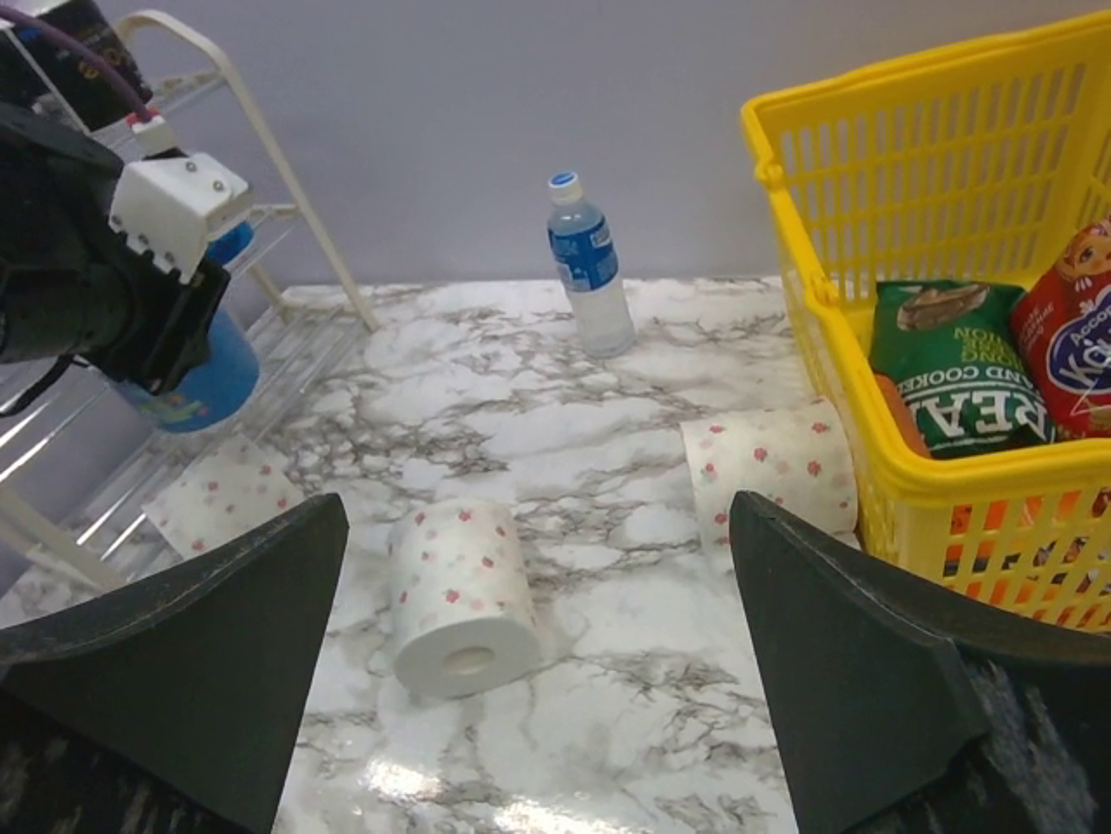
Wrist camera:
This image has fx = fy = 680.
<question>What's the white red-dotted paper towel roll at x=460, y=600's width? Answer in a sentence.</question>
<answer>The white red-dotted paper towel roll at x=460, y=600 is roughly 10.0 cm across.</answer>
<question>Ranking the green packet at x=943, y=343 and the white red-dotted paper towel roll at x=460, y=600 by distance from the camera, which comes out farther? Answer in a sentence.</question>
<answer>In terms of distance to the camera, between the green packet at x=943, y=343 and the white red-dotted paper towel roll at x=460, y=600 the larger belongs to the green packet.</answer>
<question>From the image, estimate how long the white red-dotted paper towel roll at x=460, y=600 really is. Answer in a sentence.</question>
<answer>The actual length of the white red-dotted paper towel roll at x=460, y=600 is close to 14.9 cm.</answer>
